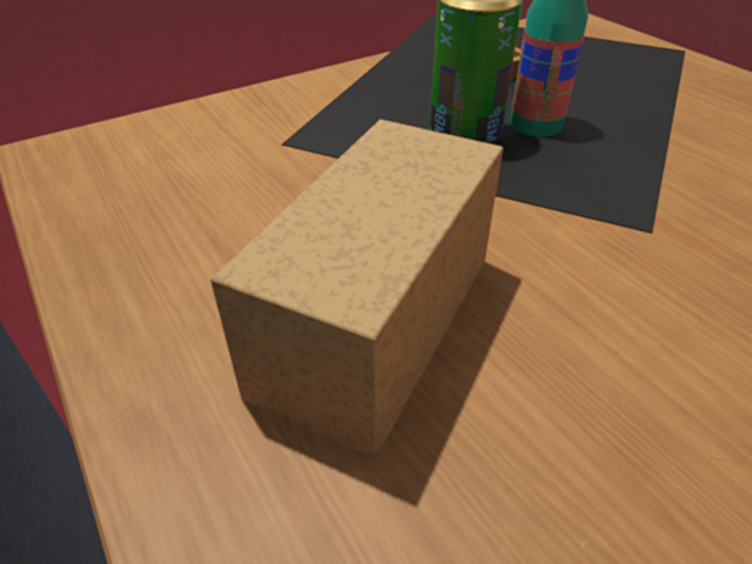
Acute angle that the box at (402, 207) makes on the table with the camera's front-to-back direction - 27°
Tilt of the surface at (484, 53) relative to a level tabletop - 90°
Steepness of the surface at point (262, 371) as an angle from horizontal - 90°
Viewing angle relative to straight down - 48°
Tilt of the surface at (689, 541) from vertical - 90°
